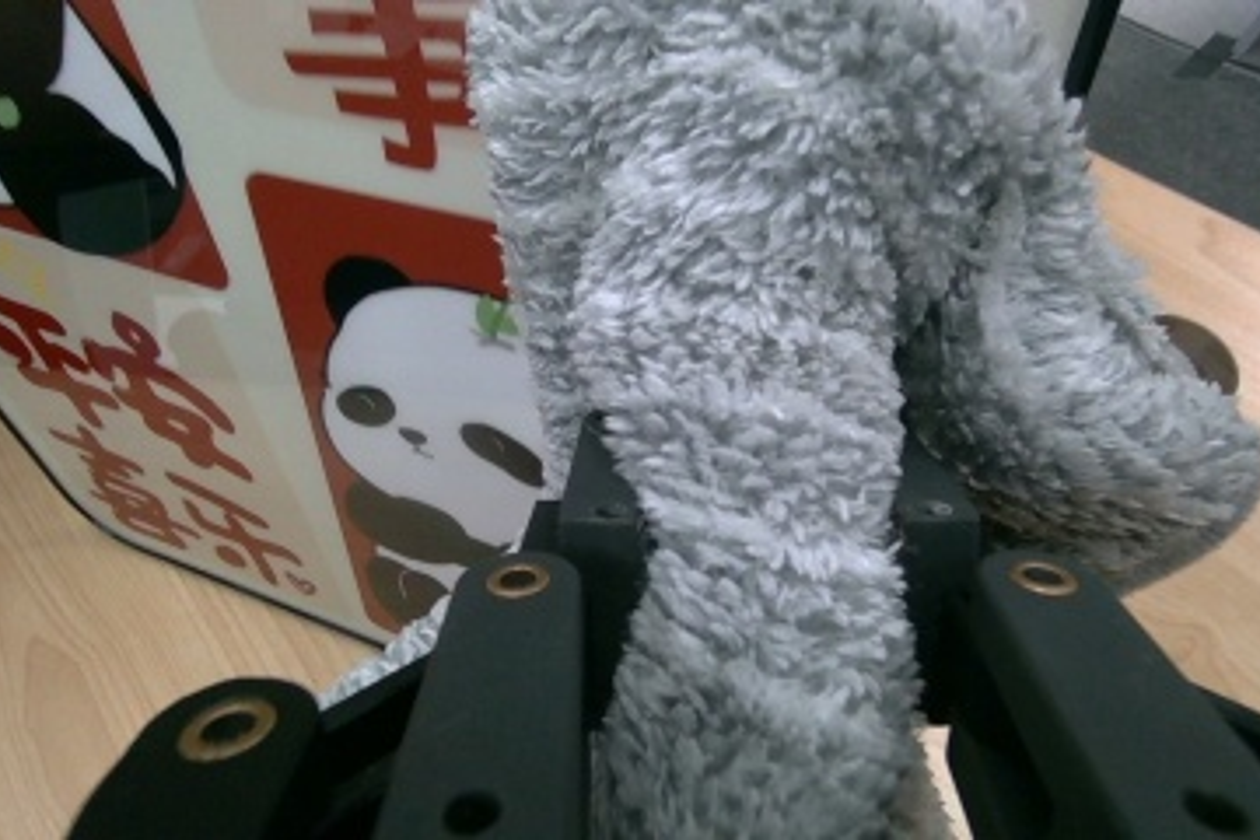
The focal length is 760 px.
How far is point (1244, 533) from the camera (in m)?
0.256
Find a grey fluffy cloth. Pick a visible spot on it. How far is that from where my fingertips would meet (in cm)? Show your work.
Where the fingertips would meet: pixel (733, 463), depth ≈ 11.2 cm
Grey fluffy cloth: pixel (820, 274), depth ≈ 7.7 cm
Ahead = object depth - fingertip depth = 7.7 - 11.2 = -3.5 cm
Right of the fingertips ≈ 0.6 cm
Down from the fingertips ≈ -2.1 cm
Total distance = √(ahead² + right² + down²) = √((-3.5)² + 0.6² + (-2.1)²) = 4.1 cm
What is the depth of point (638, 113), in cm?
7.9
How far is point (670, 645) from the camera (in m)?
0.076
